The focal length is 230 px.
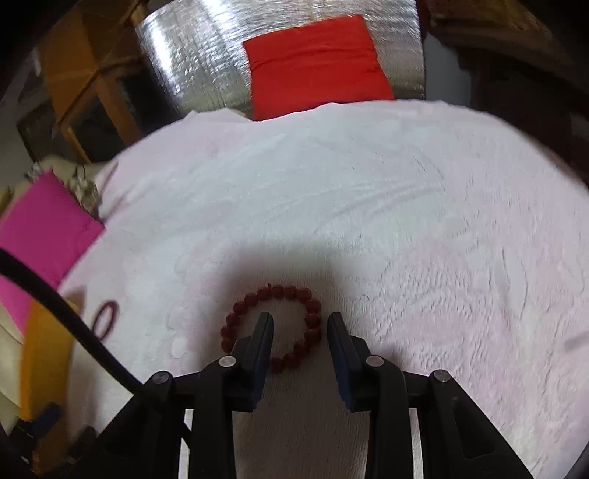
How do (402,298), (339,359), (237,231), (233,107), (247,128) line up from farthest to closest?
(233,107), (247,128), (237,231), (402,298), (339,359)

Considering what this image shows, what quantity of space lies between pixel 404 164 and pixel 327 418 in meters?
0.237

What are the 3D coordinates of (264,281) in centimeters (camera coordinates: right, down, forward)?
(-2.4, 1.5, 15.9)

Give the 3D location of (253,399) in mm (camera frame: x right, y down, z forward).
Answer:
(-16, 50, 68)

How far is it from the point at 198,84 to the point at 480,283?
0.998 meters

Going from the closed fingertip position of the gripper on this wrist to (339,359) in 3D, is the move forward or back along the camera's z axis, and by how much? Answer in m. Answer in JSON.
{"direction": "back", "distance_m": 0.042}

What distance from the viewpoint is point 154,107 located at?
24.62 inches

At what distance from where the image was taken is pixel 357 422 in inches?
3.61

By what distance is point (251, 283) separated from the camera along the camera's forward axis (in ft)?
0.529

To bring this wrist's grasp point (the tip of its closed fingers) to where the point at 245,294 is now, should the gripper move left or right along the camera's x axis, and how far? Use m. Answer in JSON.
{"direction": "left", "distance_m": 0.039}

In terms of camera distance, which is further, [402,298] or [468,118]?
[468,118]

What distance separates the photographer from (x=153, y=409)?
51 mm

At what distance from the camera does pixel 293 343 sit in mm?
125

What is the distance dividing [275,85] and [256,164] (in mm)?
415

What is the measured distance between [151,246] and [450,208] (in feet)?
1.049

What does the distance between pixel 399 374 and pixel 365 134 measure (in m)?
0.304

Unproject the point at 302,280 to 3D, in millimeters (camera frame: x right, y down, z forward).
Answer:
(3, 14, 151)

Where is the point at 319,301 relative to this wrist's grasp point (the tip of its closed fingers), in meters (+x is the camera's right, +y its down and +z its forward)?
(0.012, -0.011, 0.010)

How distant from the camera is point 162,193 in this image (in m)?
0.348

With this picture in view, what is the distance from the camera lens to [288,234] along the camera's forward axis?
7.09 inches

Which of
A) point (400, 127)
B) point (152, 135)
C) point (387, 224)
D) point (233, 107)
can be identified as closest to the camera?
point (387, 224)

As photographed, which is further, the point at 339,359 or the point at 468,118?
the point at 468,118

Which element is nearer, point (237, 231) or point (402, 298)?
point (402, 298)

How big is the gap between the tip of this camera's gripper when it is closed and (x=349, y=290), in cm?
3.6

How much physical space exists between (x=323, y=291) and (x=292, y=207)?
0.091 metres

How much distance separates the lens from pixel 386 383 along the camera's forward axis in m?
0.065

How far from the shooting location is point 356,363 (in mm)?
78
